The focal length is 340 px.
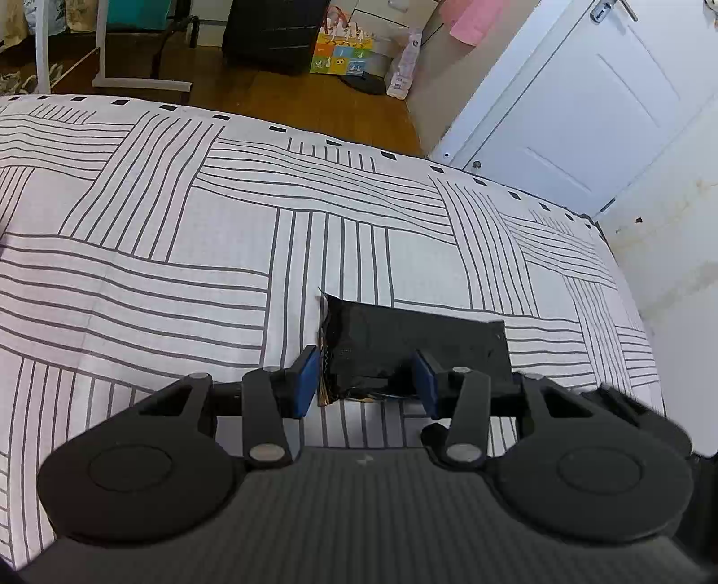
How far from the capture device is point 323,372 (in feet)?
0.508

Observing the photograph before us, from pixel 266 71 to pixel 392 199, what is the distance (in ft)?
4.120

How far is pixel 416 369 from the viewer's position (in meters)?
0.140

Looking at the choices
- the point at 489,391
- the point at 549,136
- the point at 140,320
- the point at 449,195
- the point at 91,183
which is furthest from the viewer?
the point at 549,136

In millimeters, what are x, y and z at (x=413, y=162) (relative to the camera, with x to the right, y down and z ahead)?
(52, -116, 325)

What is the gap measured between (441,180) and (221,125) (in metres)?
0.212

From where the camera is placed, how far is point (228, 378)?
0.141m

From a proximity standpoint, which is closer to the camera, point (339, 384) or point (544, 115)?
point (339, 384)

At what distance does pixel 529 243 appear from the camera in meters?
0.311

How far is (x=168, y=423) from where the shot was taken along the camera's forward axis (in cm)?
6.2

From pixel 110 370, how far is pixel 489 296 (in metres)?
0.244

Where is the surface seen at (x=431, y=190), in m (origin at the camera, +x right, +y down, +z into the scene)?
(0.062, -0.077, 0.288)

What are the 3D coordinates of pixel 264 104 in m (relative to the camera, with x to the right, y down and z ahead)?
(-0.342, -0.601, 1.030)

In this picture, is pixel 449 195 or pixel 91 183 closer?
pixel 91 183

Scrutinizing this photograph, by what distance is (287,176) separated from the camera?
9.05 inches

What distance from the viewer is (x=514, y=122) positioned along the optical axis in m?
1.022

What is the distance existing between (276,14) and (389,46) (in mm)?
595

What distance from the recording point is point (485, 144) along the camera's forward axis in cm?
111.4

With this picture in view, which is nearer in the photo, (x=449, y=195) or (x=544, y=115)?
(x=449, y=195)

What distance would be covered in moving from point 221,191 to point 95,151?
0.116 m

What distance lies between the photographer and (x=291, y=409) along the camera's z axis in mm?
101

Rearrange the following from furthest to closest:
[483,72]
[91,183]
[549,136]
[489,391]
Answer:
1. [549,136]
2. [483,72]
3. [91,183]
4. [489,391]

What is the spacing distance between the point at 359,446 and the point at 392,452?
0.095 meters
